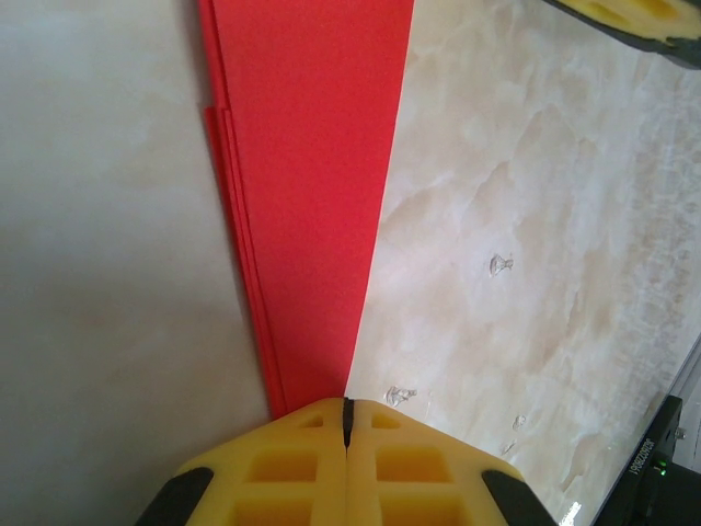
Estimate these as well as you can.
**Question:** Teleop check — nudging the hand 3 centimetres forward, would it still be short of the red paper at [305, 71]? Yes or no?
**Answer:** no

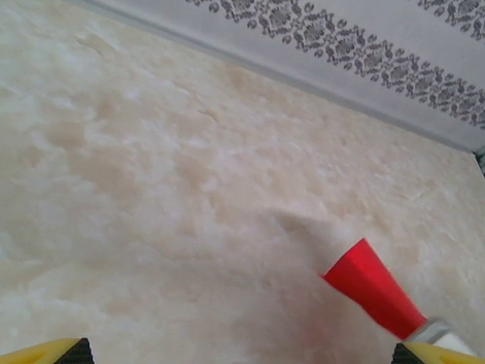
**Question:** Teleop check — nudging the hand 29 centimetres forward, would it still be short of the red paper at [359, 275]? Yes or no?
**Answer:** no

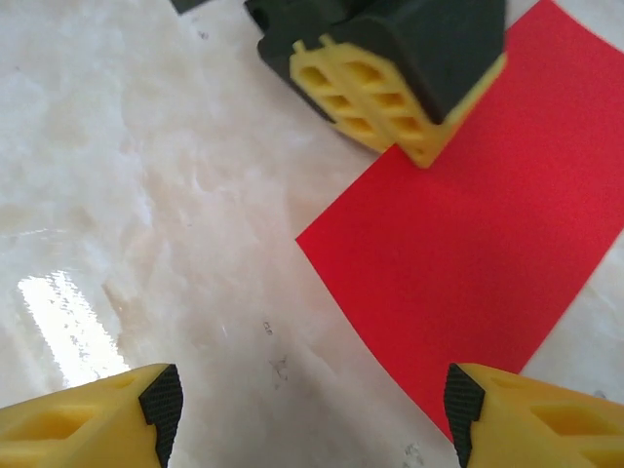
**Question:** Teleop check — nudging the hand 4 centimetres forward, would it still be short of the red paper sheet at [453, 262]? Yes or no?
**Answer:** yes

